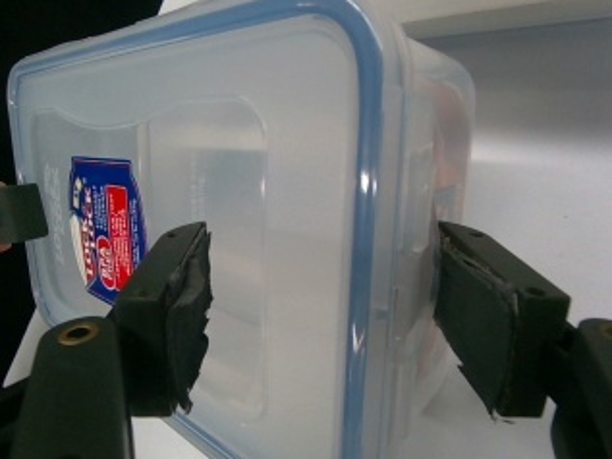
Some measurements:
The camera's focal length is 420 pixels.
<question>Find out if the spot at 62,344 is farther than 10 cm from the camera</question>
<answer>No</answer>
<question>Give me the range from the camera to the box at 263,172. (Unit: cm)</question>
<answer>Roughly 9.7 cm</answer>
<question>Could you estimate how far the spot at 309,45 is from the camera, in cm?</question>
<answer>Roughly 8.3 cm</answer>
<question>which one closer to camera, the spot at 286,103 or the spot at 516,423?</question>
<answer>The spot at 286,103</answer>
<question>Depth to the spot at 211,49, please. (Unit: cm)</question>
<answer>Roughly 10.1 cm</answer>
<question>What's the z-distance of the spot at 334,70 from the camera, in cm?</question>
<answer>Roughly 8.1 cm</answer>
<question>What's the z-distance of the spot at 70,51 from the camera, in cm?</question>
<answer>Roughly 16.9 cm</answer>
